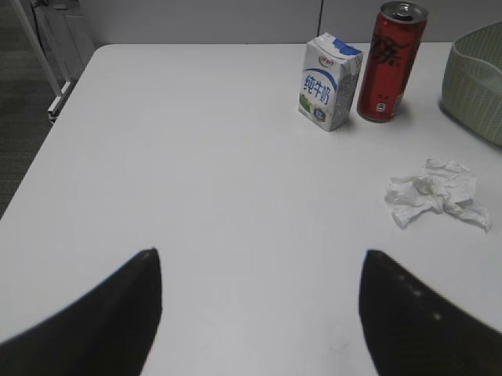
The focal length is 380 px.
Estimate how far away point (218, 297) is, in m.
0.36
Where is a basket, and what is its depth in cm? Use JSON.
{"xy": [473, 74], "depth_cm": 46.9}
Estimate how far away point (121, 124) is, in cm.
52.8
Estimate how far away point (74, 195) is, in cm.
43.9
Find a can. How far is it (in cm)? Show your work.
Pixel: (401, 19)
Opposite edges: (369, 54), (411, 67)
Span in the image = √((411 - 369)² + (67 - 54)²) = 44 px
True span ≈ 5.2 cm
Depth = focal length × true span / span in the image = 380 × 5.2 / 44 = 44.9 cm
